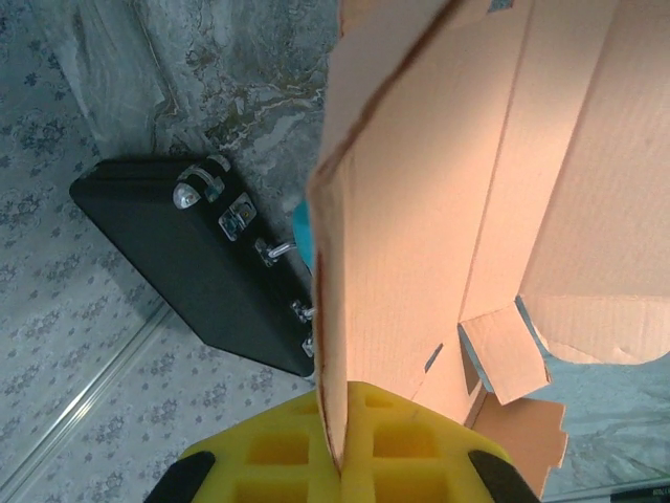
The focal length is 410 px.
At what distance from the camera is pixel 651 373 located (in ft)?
1.052

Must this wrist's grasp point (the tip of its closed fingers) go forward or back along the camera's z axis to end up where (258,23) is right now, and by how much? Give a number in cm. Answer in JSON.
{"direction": "forward", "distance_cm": 16.3}

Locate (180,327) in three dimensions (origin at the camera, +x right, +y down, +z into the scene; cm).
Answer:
(-30.4, 14.7, 79.6)

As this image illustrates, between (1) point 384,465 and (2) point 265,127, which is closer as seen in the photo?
(1) point 384,465

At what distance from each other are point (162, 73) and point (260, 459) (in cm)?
33.9

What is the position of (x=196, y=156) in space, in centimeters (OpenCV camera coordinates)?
(-13.3, -9.1, 38.7)

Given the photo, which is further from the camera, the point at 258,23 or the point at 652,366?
the point at 652,366

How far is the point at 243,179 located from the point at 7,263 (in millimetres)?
311

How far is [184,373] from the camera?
74.7 centimetres

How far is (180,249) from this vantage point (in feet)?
1.299

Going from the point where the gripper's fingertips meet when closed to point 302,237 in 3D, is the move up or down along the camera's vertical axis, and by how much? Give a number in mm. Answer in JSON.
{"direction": "up", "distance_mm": 47}

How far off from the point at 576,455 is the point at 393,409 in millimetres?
524

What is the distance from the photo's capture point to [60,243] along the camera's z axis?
0.516m

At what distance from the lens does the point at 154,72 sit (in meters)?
0.332

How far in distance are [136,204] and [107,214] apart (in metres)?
0.072

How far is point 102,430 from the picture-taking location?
2.219ft

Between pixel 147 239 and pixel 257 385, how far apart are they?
1.397 ft

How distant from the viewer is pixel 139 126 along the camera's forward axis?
0.396 m

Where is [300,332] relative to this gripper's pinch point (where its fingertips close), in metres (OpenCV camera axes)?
(-0.042, 0.057, 0.376)

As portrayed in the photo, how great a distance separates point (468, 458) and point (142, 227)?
1.322 feet

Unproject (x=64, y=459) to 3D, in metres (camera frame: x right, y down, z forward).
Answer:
(-0.435, 0.331, 0.647)

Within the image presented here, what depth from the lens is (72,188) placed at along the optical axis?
422 millimetres

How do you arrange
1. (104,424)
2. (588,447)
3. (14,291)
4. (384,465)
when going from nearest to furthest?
(384,465) → (588,447) → (14,291) → (104,424)

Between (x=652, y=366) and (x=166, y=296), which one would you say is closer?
(x=652, y=366)

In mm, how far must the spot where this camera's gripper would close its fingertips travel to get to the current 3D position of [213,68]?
283

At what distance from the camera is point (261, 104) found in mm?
304

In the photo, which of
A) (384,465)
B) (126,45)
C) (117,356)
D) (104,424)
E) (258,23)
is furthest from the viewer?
(117,356)
